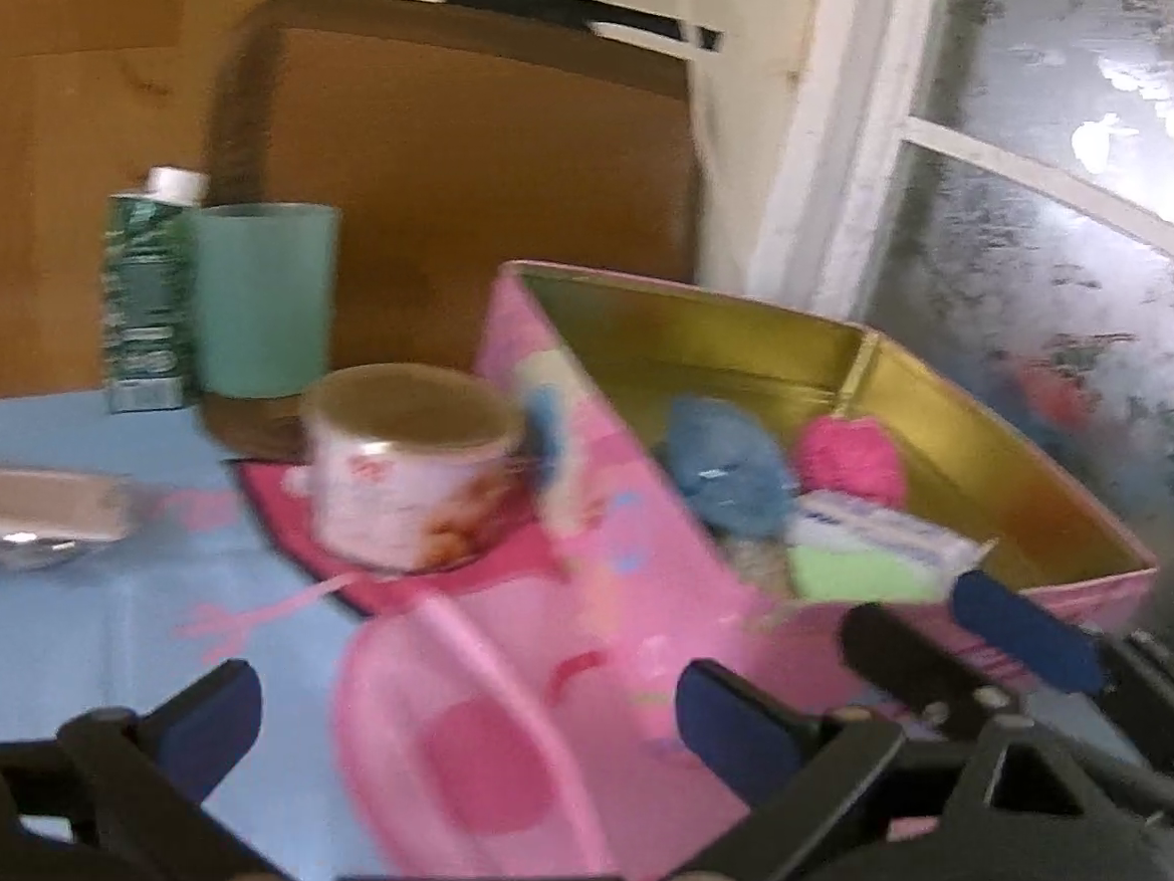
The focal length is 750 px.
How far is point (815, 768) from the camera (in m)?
0.079
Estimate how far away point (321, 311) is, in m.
0.392
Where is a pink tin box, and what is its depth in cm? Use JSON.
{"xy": [620, 570], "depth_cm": 25.7}
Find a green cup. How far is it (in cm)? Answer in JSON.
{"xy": [265, 298], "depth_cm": 37.1}
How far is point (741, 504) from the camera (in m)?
0.299
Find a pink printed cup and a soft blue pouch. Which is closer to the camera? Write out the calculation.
Pink printed cup: at (411, 469), depth ≈ 27.1 cm
Soft blue pouch: at (725, 459), depth ≈ 31.2 cm
Comparison: 27.1 < 31.2
Closer: pink printed cup
